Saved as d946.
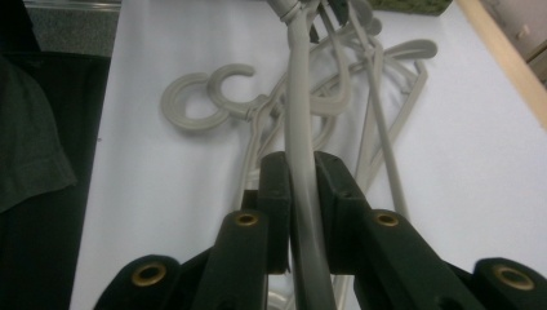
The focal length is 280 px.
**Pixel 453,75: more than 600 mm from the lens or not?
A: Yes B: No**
B

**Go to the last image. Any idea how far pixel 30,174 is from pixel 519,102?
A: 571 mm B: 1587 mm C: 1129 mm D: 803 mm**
A

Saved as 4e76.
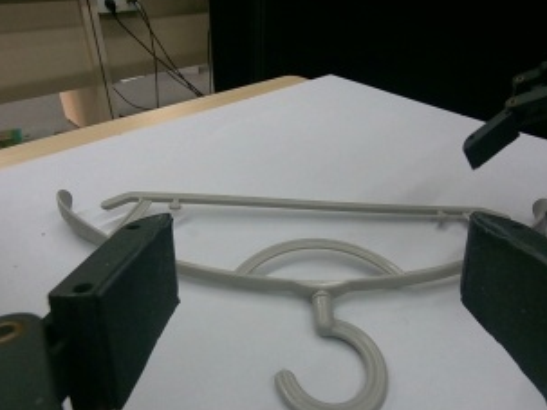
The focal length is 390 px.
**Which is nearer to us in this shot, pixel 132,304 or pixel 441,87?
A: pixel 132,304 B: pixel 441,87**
A

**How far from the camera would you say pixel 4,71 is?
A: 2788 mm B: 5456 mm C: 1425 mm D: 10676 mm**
C

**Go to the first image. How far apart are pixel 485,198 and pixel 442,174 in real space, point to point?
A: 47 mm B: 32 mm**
A

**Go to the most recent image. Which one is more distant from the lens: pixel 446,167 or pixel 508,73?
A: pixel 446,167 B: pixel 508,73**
B

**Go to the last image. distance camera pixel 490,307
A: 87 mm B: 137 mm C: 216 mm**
A

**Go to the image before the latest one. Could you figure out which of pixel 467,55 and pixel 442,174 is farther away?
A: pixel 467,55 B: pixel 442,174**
A

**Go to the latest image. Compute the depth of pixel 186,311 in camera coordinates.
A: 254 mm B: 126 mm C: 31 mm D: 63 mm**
A

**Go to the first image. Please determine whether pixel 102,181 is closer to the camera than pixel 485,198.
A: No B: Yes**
B

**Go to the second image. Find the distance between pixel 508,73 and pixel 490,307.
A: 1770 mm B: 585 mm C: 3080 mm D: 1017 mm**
D

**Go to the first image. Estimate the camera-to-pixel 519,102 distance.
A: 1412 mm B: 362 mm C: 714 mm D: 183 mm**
B

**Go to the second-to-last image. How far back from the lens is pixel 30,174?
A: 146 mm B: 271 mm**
B

